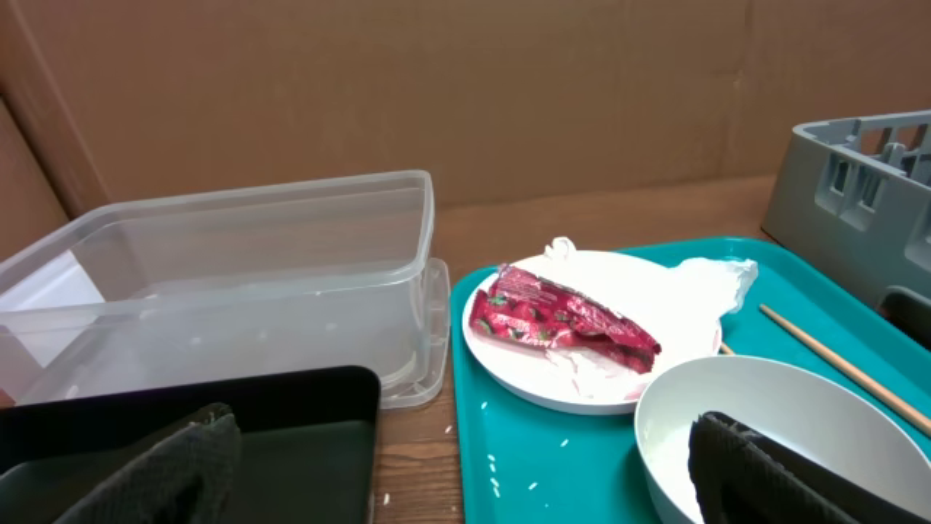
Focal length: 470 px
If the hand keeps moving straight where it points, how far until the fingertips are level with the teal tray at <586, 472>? around 11.6 cm
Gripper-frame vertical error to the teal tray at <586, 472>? down: 15.0 cm
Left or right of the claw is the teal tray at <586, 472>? right
